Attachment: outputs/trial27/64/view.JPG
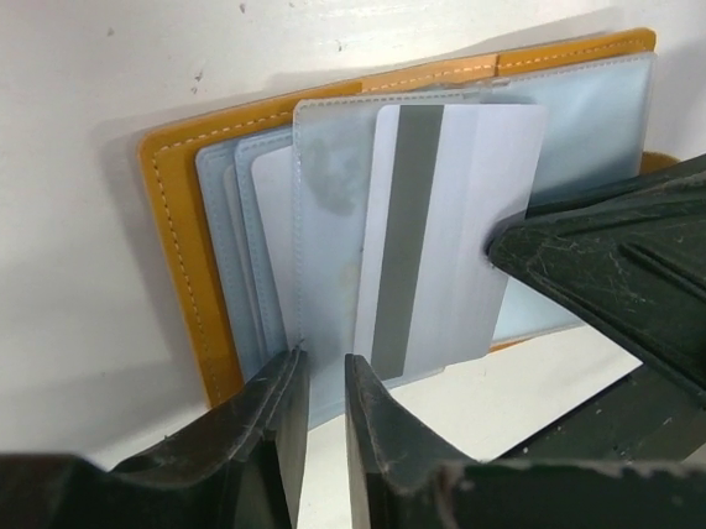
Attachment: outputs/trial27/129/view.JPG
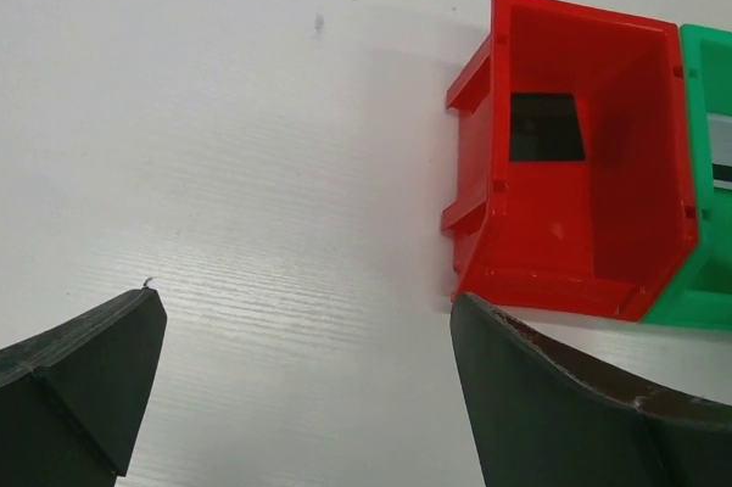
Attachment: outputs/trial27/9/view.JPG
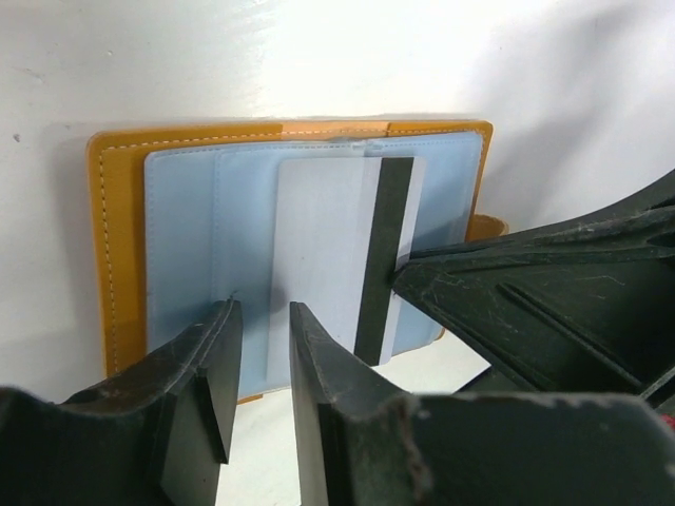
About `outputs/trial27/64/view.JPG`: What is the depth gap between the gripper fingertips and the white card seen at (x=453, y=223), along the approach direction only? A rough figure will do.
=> Roughly 0.04 m.
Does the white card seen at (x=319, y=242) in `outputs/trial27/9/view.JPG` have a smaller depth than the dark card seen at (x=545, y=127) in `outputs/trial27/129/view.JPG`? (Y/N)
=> Y.
